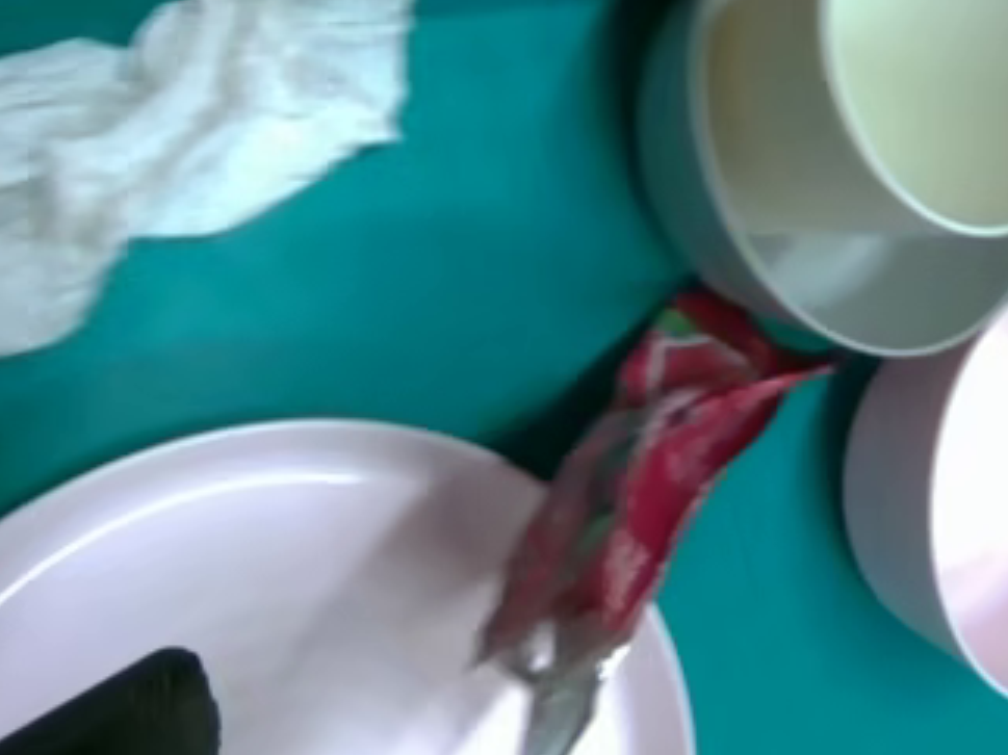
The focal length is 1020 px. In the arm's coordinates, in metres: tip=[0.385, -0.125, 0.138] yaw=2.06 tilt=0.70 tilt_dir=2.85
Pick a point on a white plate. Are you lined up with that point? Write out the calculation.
White plate: pixel (285, 547)
Where the gripper would land if lowered straight down: (297, 517)
Offset right in the image ≈ -0.002 m
Offset up in the image ≈ -0.007 m
Image right, in the arm's axes = (cos(yaw), sin(yaw)) = (cos(2.06), sin(2.06)) = (-0.470, 0.883)
Image up, in the arm's axes = (-sin(yaw), cos(yaw)) = (-0.883, -0.470)
Move = offset right × image right + offset up × image up = -0.002 × (-0.470, 0.883) + (-0.007) × (-0.883, -0.470) = (0.007, 0.002) m
New position = tip + move = (0.385, -0.125) + (0.007, 0.002) = (0.392, -0.123) m
Length of the move = √(0.007² + 0.002²) = 0.007 m
Lined up (within 0.02 m)? 0.007 < 0.02, so yes
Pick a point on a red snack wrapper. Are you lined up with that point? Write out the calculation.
Red snack wrapper: pixel (706, 379)
Where the gripper would land if lowered straight down: (297, 517)
Offset right in the image ≈ 0.089 m
Offset up in the image ≈ 0.029 m
Image right, in the arm's axes = (cos(yaw), sin(yaw)) = (cos(2.06), sin(2.06)) = (-0.470, 0.883)
Image up, in the arm's axes = (-sin(yaw), cos(yaw)) = (-0.883, -0.470)
Move = offset right × image right + offset up × image up = 0.089 × (-0.470, 0.883) + 0.029 × (-0.883, -0.470) = (-0.067, 0.065) m
New position = tip + move = (0.385, -0.125) + (-0.067, 0.065) = (0.318, -0.060) m
Length of the move = √((-0.067)² + 0.065²) = 0.093 m
Lined up (within 0.02 m)? 0.093 ≥ 0.02, so no
